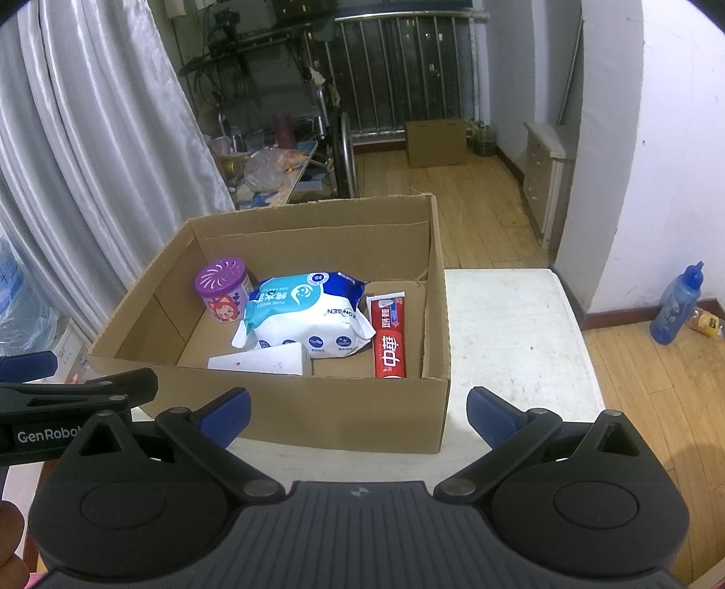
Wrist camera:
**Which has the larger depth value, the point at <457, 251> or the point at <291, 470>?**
the point at <457, 251>

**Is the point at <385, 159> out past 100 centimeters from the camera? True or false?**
true

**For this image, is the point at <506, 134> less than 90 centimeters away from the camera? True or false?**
false

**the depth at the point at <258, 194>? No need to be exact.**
89 centimeters

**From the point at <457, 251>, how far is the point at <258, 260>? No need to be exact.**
114 centimeters

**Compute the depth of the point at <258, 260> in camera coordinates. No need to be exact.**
41 centimeters

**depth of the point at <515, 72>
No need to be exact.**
142 centimeters

